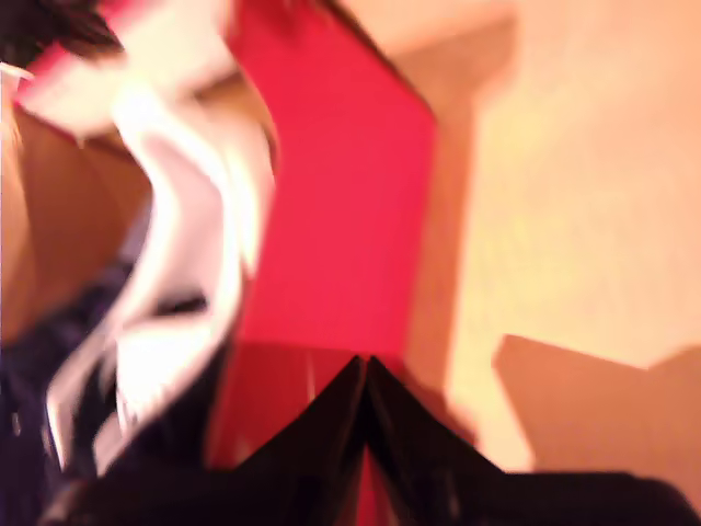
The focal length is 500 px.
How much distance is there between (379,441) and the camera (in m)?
0.10

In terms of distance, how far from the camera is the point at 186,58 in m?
0.20

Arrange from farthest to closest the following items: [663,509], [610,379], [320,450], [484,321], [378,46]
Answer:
[378,46], [484,321], [610,379], [320,450], [663,509]

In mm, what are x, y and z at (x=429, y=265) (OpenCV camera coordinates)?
(30, 1, 202)

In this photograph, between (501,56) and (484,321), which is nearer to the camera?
(484,321)

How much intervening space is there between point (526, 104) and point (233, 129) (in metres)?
0.11

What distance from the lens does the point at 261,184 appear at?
16.1cm

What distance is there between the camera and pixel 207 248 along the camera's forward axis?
197 mm

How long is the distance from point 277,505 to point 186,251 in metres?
0.15

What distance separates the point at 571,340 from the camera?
157 millimetres

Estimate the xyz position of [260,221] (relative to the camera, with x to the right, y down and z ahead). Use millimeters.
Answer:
(-30, -13, 157)

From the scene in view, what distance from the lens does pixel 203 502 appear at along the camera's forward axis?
0.05 m

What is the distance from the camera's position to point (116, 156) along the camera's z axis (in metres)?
0.31

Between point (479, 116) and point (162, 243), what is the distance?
0.451 feet

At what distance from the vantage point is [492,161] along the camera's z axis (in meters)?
0.20

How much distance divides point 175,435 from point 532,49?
19.3 centimetres

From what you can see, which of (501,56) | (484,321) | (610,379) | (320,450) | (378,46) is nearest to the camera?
(320,450)

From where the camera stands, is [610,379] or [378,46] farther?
[378,46]

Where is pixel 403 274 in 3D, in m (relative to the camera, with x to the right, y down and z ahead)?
(0.018, 0.004, 0.195)

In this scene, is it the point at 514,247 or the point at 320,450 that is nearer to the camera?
the point at 320,450

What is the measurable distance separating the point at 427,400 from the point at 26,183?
245 mm

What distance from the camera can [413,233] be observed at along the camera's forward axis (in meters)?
0.20

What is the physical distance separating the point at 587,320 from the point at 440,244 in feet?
0.21
